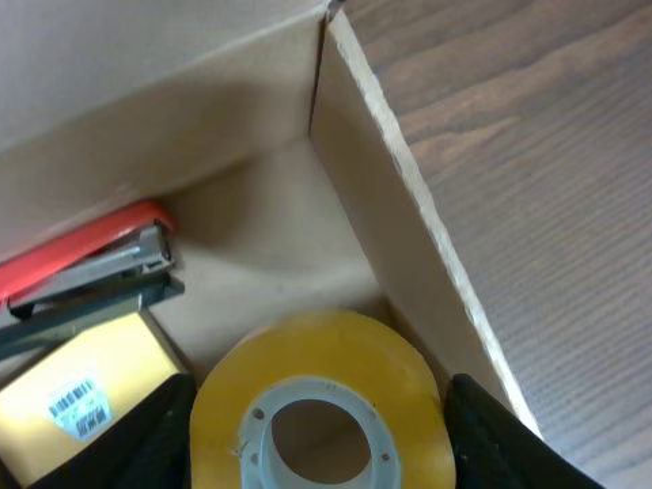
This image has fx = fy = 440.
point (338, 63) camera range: 4.5 inches
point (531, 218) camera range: 8.4 inches
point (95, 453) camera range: 2.4 inches
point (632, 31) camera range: 8.7 inches
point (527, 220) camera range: 8.4 inches
